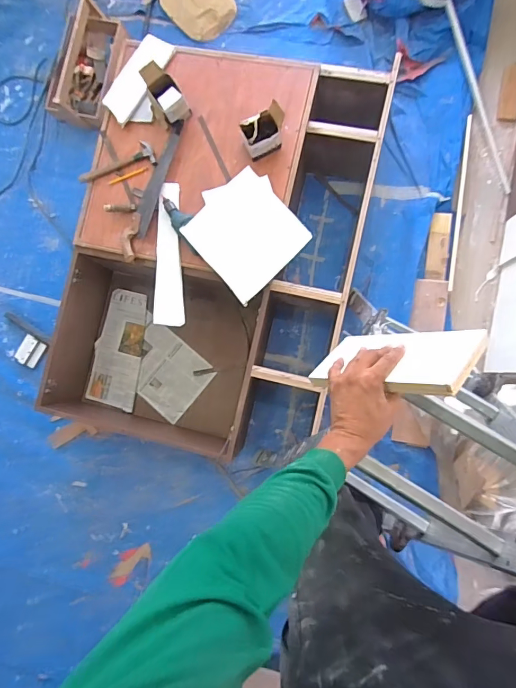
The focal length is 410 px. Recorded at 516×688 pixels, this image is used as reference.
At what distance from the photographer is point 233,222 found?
1.47 m

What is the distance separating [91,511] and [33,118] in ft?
6.06

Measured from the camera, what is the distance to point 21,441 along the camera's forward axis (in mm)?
1919

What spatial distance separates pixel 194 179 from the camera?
1.53 m

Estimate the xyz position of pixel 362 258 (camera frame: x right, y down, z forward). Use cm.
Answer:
(45.1, -37.1, 178.1)

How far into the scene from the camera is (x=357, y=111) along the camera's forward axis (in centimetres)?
149.2

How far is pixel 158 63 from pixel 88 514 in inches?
74.85

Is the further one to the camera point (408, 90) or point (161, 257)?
point (408, 90)

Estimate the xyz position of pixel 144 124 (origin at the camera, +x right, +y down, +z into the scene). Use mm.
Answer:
(-424, -818, 1535)

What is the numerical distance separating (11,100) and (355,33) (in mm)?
1578

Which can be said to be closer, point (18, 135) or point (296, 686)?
point (296, 686)

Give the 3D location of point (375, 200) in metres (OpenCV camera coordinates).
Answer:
(0.506, -0.620, 1.771)

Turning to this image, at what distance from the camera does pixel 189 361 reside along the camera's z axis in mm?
1822

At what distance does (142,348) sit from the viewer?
1854 millimetres

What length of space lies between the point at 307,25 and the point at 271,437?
5.996 feet

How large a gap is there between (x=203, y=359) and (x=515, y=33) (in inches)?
74.69

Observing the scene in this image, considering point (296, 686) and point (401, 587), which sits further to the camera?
point (401, 587)

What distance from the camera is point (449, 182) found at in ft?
5.62

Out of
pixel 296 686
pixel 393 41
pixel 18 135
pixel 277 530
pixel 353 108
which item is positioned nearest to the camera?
pixel 277 530

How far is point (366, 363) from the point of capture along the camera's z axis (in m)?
0.58

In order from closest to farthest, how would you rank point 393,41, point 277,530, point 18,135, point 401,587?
point 277,530 < point 401,587 < point 393,41 < point 18,135

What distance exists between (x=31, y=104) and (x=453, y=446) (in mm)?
2403

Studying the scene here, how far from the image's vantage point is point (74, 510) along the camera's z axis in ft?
6.29
